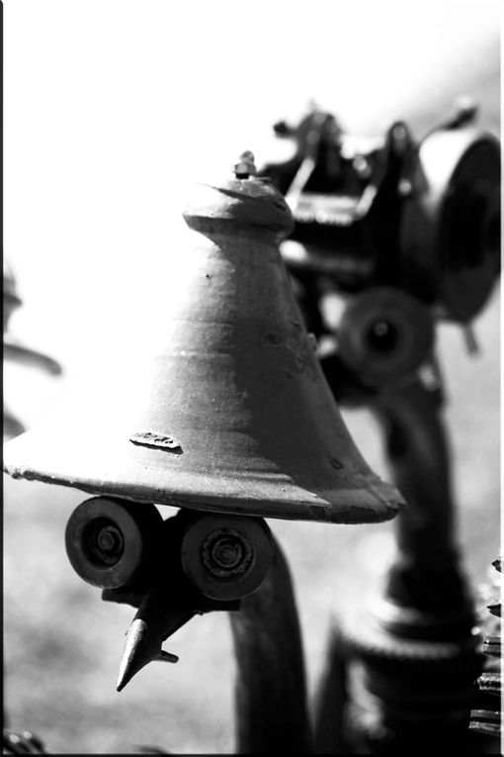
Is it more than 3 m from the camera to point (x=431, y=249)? no
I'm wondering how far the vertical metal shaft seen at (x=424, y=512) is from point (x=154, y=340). 0.65 m
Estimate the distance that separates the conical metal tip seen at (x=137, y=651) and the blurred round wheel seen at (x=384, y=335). 0.47 m
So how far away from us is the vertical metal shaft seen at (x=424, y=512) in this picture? 1.51 m
